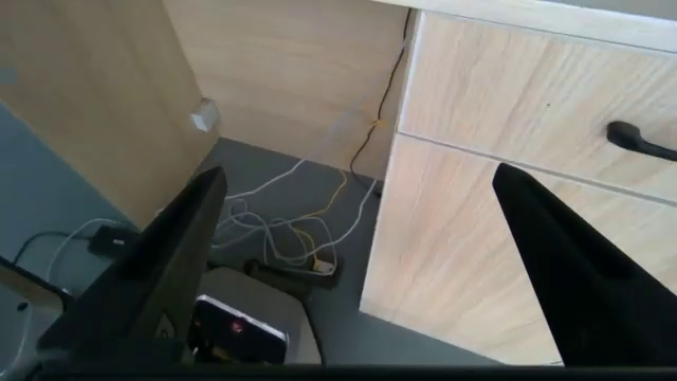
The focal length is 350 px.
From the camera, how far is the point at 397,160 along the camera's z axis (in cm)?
42.7

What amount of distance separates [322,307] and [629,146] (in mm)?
934

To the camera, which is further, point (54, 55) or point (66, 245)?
point (66, 245)

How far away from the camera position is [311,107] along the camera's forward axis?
3.538 ft

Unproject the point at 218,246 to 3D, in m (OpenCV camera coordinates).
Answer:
(-0.402, 0.188, 1.181)

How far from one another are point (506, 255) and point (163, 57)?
102.7cm

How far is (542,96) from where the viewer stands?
11.15 inches

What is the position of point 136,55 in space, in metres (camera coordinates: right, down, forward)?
(-0.534, -0.361, 0.926)

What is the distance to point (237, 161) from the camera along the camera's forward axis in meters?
1.324

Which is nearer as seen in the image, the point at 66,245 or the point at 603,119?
the point at 603,119

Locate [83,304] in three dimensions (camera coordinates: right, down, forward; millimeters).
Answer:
(-49, 22, 67)

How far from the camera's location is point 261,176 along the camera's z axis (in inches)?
50.81

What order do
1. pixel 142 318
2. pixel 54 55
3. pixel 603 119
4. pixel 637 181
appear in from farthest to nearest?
pixel 54 55
pixel 637 181
pixel 603 119
pixel 142 318

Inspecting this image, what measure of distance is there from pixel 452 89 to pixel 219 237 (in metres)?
1.054

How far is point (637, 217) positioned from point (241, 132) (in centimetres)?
120.7

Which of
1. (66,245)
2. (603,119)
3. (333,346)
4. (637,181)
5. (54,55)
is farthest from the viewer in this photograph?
(66,245)

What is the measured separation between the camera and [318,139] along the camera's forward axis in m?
1.195

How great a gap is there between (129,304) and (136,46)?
1061 mm

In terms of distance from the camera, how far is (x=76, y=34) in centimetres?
76.9

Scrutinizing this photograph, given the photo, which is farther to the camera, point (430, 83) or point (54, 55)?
point (54, 55)

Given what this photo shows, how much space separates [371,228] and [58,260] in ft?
3.545

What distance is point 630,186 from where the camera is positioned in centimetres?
34.3

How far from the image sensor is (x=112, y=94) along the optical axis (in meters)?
0.896
